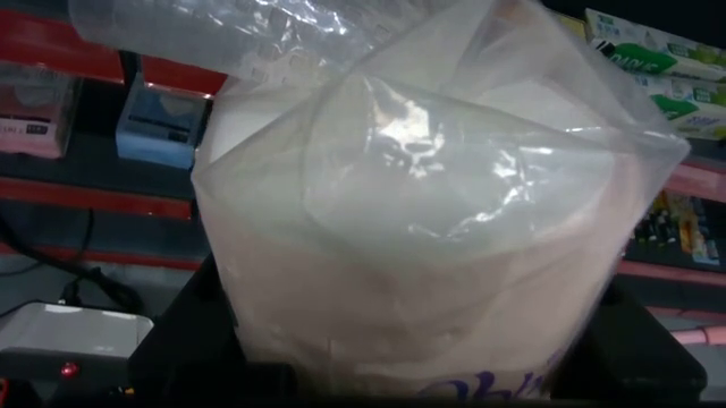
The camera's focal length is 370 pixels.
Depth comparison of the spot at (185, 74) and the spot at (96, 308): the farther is the spot at (96, 308).
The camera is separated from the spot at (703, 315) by one thousand two hundred fifteen millimetres.
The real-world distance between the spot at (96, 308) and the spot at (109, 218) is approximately two hundred forty millimetres.
